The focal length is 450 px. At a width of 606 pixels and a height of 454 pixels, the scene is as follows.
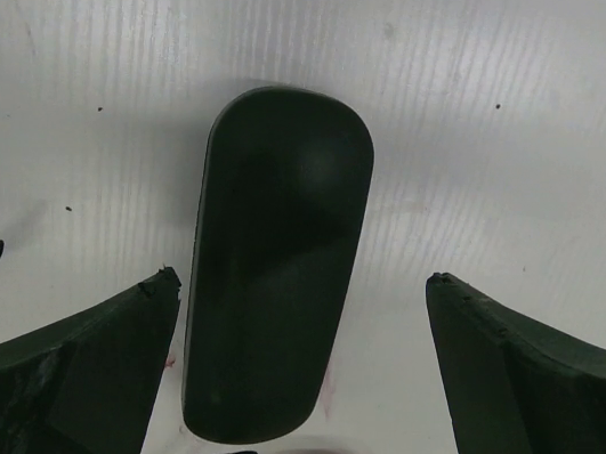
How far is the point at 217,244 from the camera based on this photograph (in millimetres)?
162

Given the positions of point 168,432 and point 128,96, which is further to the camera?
point 168,432

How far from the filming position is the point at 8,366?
0.07m

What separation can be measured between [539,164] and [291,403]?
156 mm

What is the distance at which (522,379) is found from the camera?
0.262 ft

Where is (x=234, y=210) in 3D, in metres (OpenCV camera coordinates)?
(-0.024, -0.006, 0.158)

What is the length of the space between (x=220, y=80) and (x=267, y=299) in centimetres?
8.5

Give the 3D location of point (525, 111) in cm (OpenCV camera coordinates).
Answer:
(9.7, -5.1, 19.0)

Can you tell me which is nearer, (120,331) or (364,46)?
(120,331)

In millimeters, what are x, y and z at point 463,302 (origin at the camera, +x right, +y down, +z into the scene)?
(41, 19, 113)

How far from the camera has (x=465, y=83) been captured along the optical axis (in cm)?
18.2

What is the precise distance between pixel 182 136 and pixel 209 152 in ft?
0.09

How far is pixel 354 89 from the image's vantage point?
17.8 centimetres

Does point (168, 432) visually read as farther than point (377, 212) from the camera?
Yes

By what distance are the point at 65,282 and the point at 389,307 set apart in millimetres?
148

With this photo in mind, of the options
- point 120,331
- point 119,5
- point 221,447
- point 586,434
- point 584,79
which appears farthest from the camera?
point 221,447

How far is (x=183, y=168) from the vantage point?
18.2 centimetres

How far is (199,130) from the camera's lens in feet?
0.58

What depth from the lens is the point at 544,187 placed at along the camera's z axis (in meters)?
0.21

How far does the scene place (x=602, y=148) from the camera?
0.20 metres

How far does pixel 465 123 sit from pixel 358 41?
0.06 m

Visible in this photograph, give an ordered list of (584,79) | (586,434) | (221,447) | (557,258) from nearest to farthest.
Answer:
1. (586,434)
2. (584,79)
3. (557,258)
4. (221,447)

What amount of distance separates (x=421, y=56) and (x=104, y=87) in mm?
122
